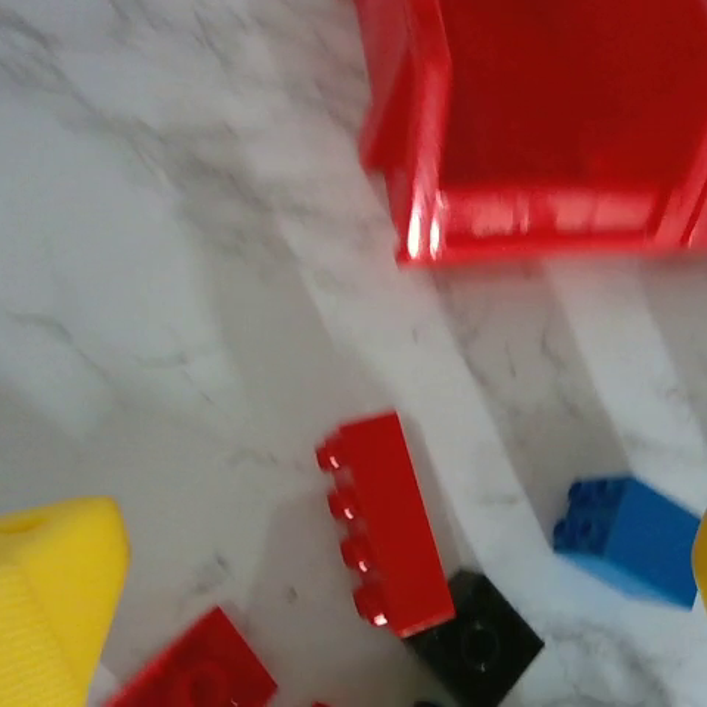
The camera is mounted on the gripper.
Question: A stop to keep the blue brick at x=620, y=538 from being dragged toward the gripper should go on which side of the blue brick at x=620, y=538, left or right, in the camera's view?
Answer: Left.

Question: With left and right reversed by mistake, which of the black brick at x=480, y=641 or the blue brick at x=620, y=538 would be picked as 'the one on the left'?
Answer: The blue brick.

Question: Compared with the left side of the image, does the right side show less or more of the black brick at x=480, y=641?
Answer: More.

